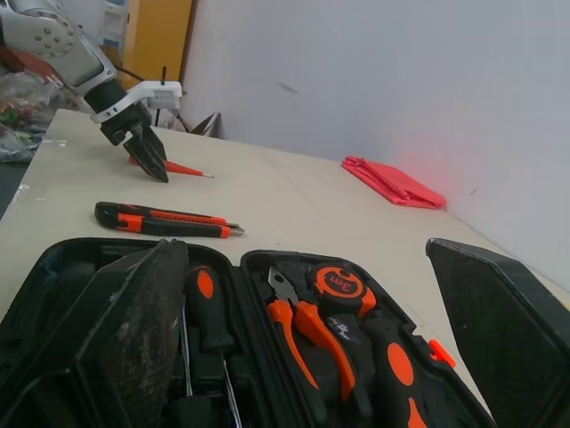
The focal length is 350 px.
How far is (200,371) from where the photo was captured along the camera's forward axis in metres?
0.204

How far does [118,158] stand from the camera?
1.618 ft

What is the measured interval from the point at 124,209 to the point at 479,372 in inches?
13.94

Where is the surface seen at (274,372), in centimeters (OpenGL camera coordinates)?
(-0.7, -9.6, -21.6)

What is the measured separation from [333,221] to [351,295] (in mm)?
239

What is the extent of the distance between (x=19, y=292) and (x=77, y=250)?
54 mm

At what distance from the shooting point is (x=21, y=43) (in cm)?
36.5

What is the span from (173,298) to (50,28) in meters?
0.419

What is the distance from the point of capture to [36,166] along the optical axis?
1.314ft

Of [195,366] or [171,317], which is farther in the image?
[195,366]

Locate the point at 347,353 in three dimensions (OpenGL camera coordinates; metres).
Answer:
(0.044, -0.097, -0.249)

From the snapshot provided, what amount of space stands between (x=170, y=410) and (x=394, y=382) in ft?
0.468

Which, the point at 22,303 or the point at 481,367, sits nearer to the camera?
the point at 481,367

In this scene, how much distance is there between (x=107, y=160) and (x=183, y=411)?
39.3 cm

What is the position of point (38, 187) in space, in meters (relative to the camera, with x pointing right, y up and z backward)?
(-0.263, 0.031, -0.370)

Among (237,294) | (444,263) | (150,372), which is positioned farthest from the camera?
(237,294)

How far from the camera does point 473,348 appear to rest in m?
0.077

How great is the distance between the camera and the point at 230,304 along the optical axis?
0.261 meters

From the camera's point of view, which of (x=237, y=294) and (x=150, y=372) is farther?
(x=237, y=294)

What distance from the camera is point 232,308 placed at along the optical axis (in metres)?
0.258

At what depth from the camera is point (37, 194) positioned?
35.9 centimetres

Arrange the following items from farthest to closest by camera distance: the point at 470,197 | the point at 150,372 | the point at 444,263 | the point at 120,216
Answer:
the point at 470,197
the point at 120,216
the point at 444,263
the point at 150,372

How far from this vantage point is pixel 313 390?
0.684 feet
